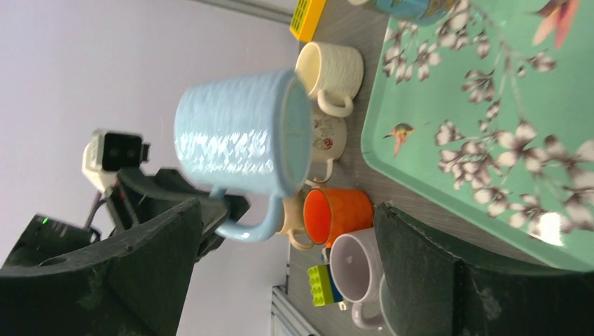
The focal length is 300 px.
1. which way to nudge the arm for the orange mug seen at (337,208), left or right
Right
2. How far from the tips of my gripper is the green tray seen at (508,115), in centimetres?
27.9 centimetres
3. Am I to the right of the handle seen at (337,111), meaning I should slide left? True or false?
False
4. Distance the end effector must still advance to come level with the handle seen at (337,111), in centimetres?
31.2 centimetres
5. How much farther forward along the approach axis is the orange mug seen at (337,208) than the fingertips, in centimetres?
16.6 centimetres
